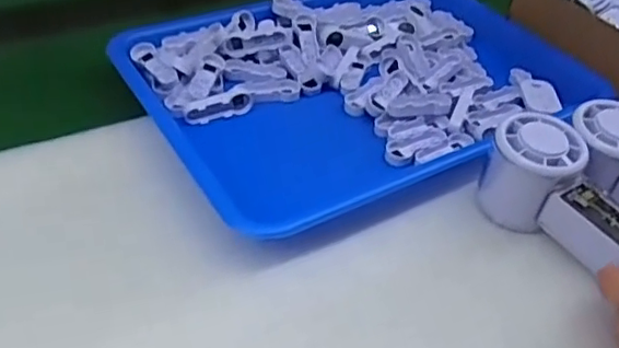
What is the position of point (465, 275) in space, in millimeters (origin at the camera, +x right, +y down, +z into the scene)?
(94, 61, 389)

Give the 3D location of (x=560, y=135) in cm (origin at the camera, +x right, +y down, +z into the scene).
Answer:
(16.0, -2.5, 41.1)

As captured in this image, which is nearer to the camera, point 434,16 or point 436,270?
point 436,270

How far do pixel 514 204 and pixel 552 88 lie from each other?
15.6 centimetres

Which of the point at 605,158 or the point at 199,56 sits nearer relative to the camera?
the point at 605,158

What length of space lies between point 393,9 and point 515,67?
0.133m

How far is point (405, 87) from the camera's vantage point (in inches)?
20.34

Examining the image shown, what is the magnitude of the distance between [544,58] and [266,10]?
24.5 cm

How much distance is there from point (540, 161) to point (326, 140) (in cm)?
15.5

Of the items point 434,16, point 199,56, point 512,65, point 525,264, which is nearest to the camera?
point 525,264

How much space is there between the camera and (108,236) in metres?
0.404

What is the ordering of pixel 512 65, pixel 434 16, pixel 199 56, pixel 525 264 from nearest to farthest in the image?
pixel 525 264
pixel 199 56
pixel 512 65
pixel 434 16

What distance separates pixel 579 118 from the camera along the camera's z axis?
0.426 meters

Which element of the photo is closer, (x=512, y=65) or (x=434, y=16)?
(x=512, y=65)

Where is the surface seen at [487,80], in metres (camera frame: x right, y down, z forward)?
(0.147, -0.077, 0.533)

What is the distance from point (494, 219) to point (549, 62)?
193 mm

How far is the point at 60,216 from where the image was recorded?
0.400 meters

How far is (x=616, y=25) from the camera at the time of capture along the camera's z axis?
1.742 ft

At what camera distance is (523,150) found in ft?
1.307

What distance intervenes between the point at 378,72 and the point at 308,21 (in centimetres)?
8.1

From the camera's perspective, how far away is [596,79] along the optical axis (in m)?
0.522

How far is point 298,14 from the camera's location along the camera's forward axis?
0.566 m

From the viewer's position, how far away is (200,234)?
1.343 feet
